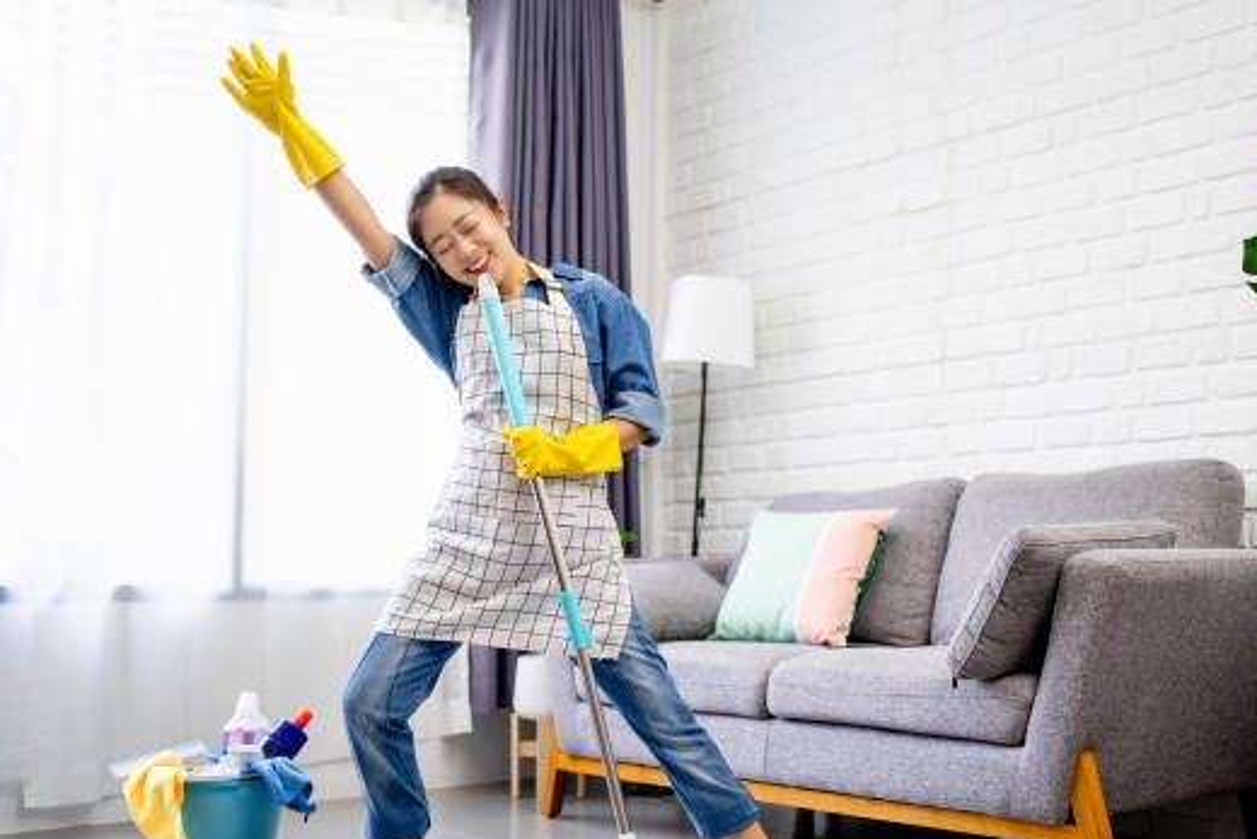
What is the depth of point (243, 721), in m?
2.779
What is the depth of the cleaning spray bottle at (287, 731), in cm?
278.1
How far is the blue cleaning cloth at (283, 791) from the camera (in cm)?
265.8
